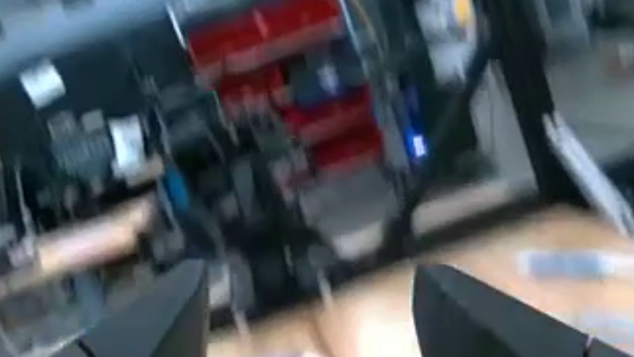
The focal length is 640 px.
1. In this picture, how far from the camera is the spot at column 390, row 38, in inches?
roughly 158.8 in
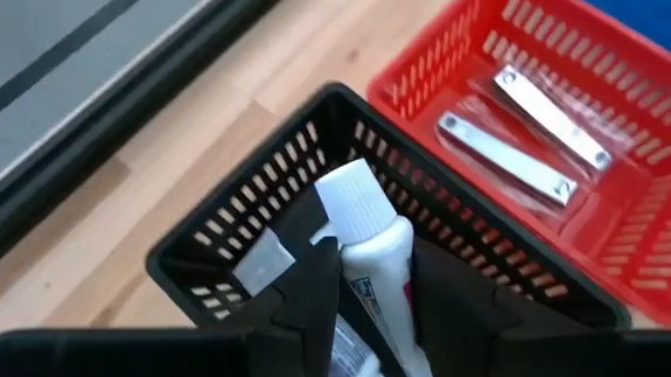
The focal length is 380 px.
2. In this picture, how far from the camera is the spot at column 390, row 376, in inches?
roughly 6.6 in
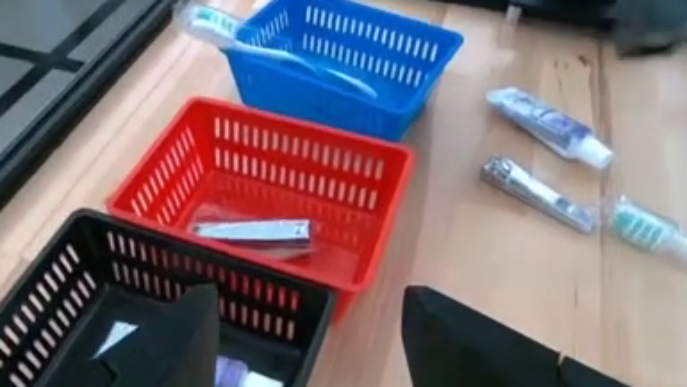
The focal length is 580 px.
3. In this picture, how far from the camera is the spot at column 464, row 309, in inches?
roughly 3.8 in
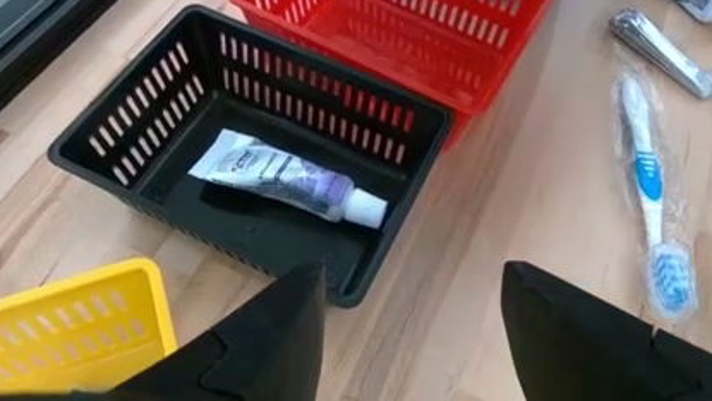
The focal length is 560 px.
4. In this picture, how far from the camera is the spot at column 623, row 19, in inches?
roughly 14.4 in
